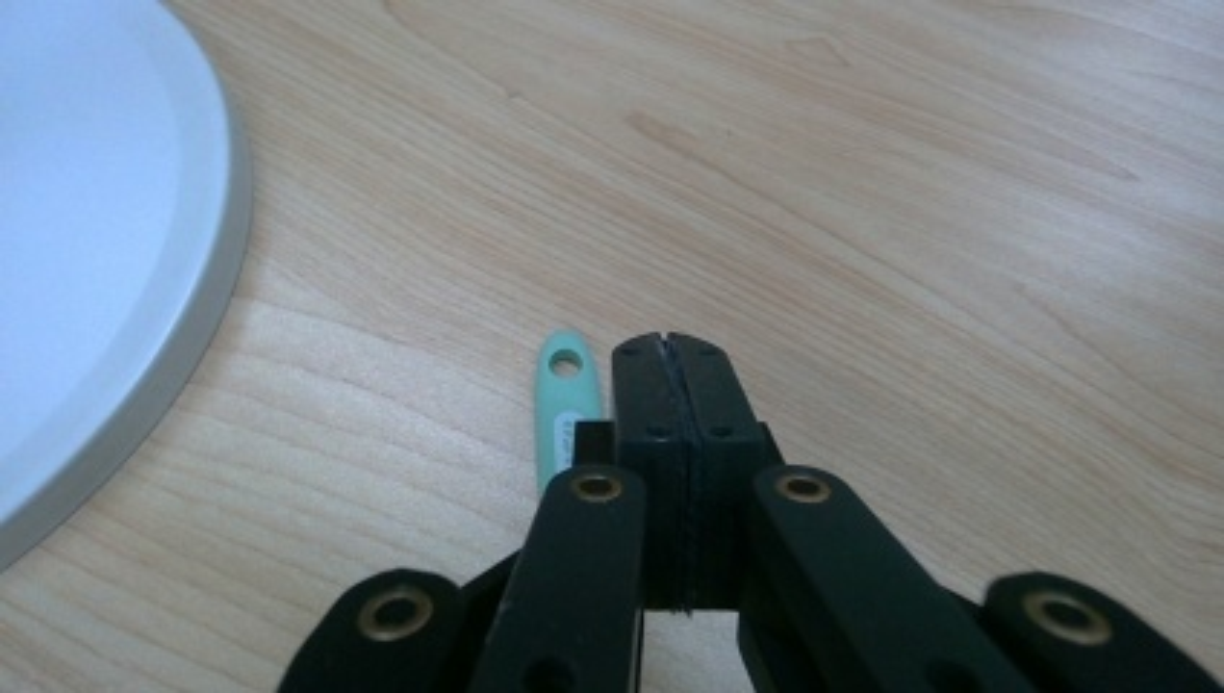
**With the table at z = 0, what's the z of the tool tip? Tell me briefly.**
The tips are 0.04 metres up.

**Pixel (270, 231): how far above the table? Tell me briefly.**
It's 0.00 metres up.

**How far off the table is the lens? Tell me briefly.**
It's 0.14 metres up.

